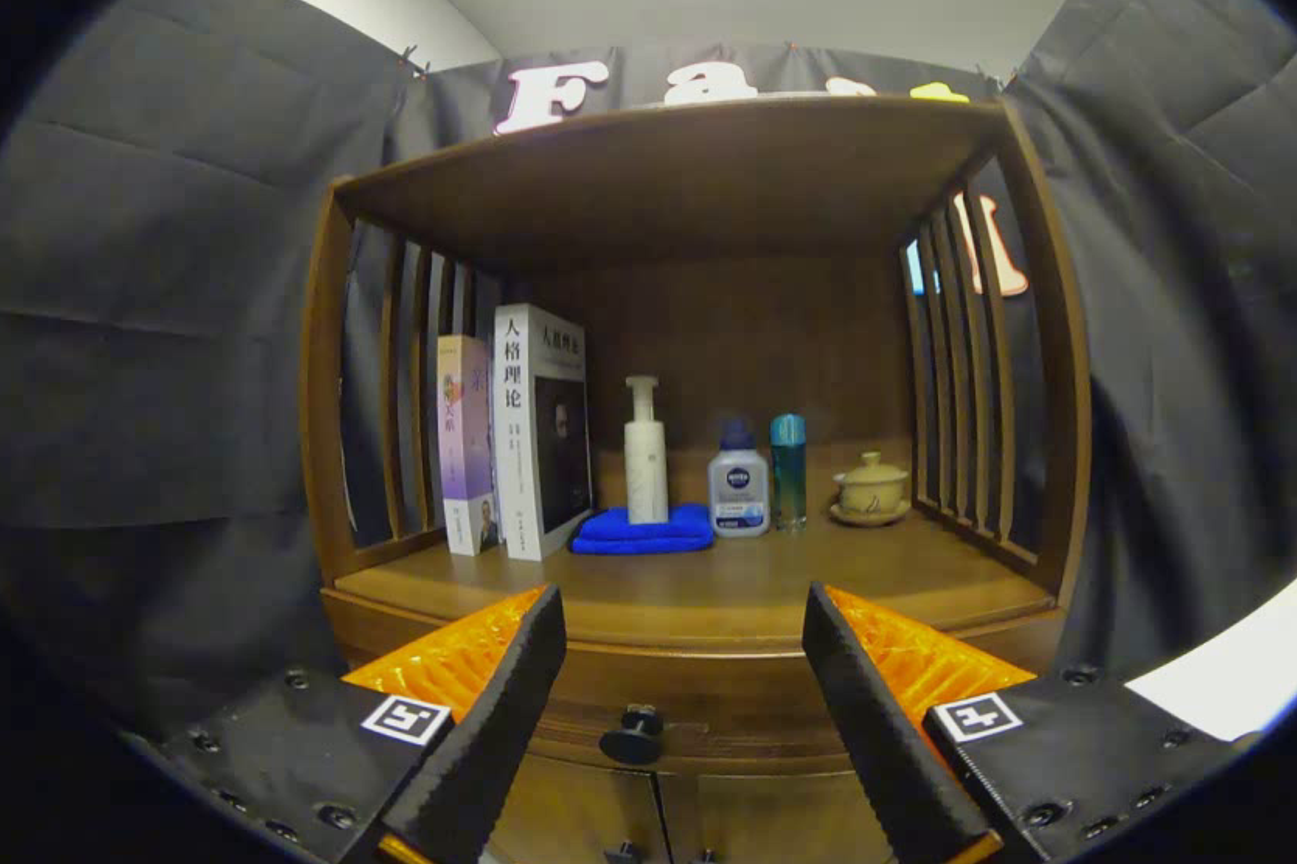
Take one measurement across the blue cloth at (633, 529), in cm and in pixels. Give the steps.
Actual size ≈ 12.7 cm
Opposite edges: (579, 532), (711, 526)
Size in pixels = sqrt((711 - 579)^2 + (532 - 526)^2) = 132 px
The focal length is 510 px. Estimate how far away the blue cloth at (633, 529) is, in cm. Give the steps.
Depth = focal length * actual size / size in pixels = 510 * 12.7 / 132 = 49.1 cm
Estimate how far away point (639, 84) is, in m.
1.142
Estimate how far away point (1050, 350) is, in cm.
26.4
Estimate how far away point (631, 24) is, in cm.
190.2
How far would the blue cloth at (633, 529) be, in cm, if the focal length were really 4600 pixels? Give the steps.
Depth = focal length * actual size / size in pixels = 4600 * 12.7 / 132 = 442.6 cm
